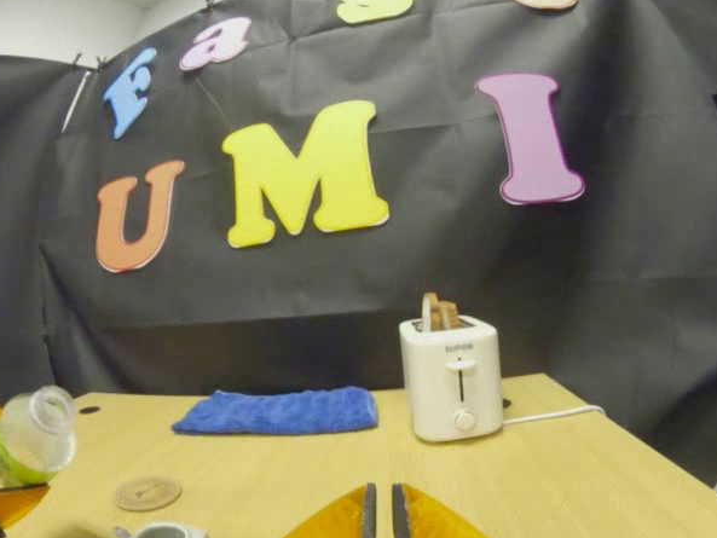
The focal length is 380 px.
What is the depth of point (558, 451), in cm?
41.2
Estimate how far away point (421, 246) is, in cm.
68.7
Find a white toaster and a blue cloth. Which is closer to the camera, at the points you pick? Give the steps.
White toaster: at (449, 357), depth ≈ 47.4 cm
Blue cloth: at (330, 411), depth ≈ 61.7 cm
Compare the depths: 47.4 < 61.7
Answer: white toaster
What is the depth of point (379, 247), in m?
0.71
